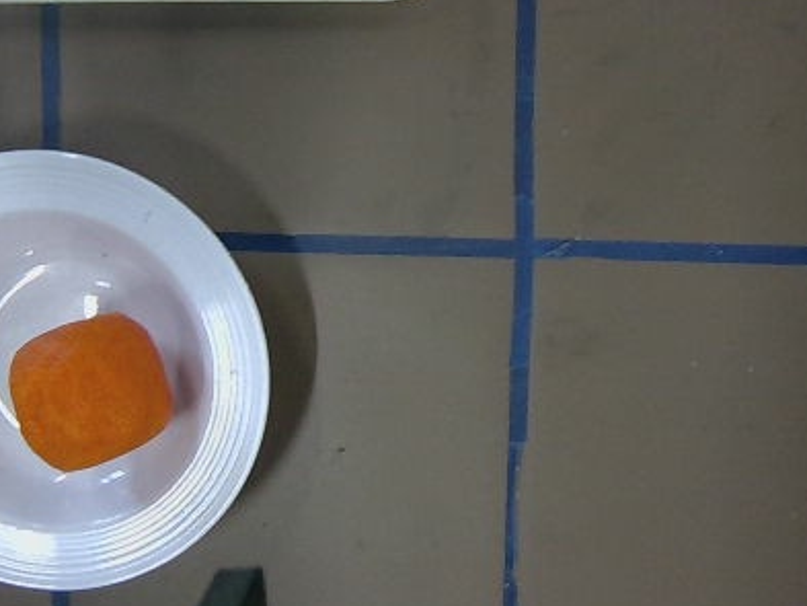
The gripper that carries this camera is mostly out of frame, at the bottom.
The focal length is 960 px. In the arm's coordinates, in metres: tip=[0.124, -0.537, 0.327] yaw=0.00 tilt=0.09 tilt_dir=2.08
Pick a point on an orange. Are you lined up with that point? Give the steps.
Orange: pixel (91, 389)
Where the gripper would land: (534, 327)
Gap right in the picture ~ -0.203 m
Gap up in the picture ~ -0.016 m
Picture right, in the arm's axes = (cos(yaw), sin(yaw)) = (cos(0.00), sin(0.00)) = (1.000, 0.000)
Picture up, in the arm's axes = (-sin(yaw), cos(yaw)) = (0.000, 1.000)
Move = gap right * picture right + gap up * picture up = -0.203 * (1.000, 0.000) + (-0.016) * (0.000, 1.000) = (-0.203, -0.016) m
New position = tip + move = (0.124, -0.537) + (-0.203, -0.016) = (-0.079, -0.553) m
Distance to move = sqrt((-0.203)**2 + (-0.016)**2) = 0.204 m
Lined up (within 0.02 m)? 0.204 >= 0.02, so no
